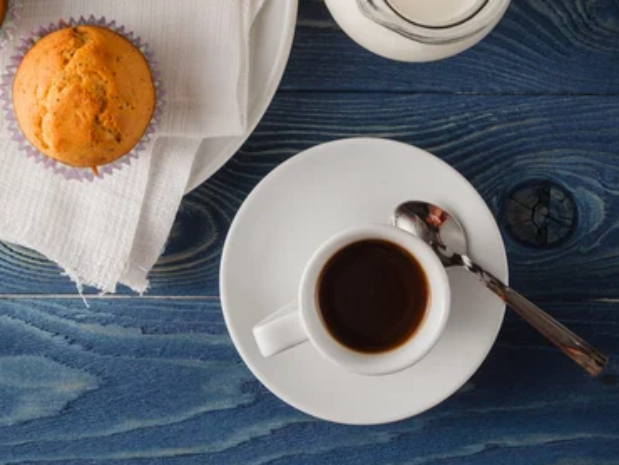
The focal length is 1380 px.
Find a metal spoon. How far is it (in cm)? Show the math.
Location: (457, 255)
Edges: (402, 204), (601, 370)
Size in pixels = √((601 - 402)² + (370 - 204)²) = 259 px
Physical size ≈ 11.2 cm
Depth = focal length × physical size / size in pixels = 1380 × 11.2 / 259 = 59.7 cm
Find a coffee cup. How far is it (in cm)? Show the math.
Location: (365, 303)
Edges: (255, 338), (447, 276)
Size in pixels = √((447 - 255)² + (338 - 276)²) = 202 px
Physical size ≈ 8.7 cm
Depth = focal length × physical size / size in pixels = 1380 × 8.7 / 202 = 59.4 cm
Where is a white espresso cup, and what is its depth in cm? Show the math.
Location: (315, 327)
Edges: (255, 337), (449, 286)
Size in pixels = √((449 - 255)² + (337 - 286)²) = 201 px
Physical size ≈ 8.4 cm
Depth = focal length × physical size / size in pixels = 1380 × 8.4 / 201 = 57.7 cm
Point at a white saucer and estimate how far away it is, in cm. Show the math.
Location: (325, 213)
Edges: (301, 153), (419, 410)
Size in pixels = √((419 - 301)² + (410 - 153)²) = 283 px
Physical size ≈ 12.5 cm
Depth = focal length × physical size / size in pixels = 1380 × 12.5 / 283 = 61.0 cm
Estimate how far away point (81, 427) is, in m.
0.653
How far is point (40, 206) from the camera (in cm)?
60.3
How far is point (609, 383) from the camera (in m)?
0.640
